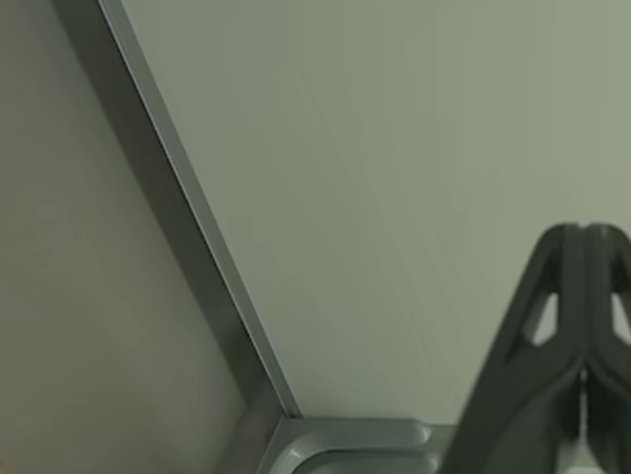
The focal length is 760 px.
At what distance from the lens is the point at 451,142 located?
0.647 m

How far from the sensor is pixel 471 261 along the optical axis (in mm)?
722

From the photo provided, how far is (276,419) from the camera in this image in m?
1.073

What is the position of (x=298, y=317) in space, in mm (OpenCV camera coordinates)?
(-14, 84, 850)

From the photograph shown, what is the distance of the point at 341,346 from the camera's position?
0.857 metres

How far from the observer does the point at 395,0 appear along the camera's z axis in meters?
0.587

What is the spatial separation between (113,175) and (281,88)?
0.214 m

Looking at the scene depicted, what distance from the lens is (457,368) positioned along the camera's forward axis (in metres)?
0.817

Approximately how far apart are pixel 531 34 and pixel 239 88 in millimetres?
260

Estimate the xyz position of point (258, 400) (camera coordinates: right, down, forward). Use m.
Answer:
(-0.065, 0.207, 1.033)

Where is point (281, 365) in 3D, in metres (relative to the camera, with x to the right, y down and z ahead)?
(-0.033, 0.143, 0.909)

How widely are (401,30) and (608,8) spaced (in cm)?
16.5

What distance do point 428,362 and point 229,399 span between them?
0.274 metres

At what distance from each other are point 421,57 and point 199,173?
25.9 centimetres

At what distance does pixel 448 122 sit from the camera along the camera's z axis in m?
0.637

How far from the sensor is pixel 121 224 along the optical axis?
2.666 ft

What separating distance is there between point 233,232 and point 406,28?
296 millimetres

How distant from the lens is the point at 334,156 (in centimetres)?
70.0
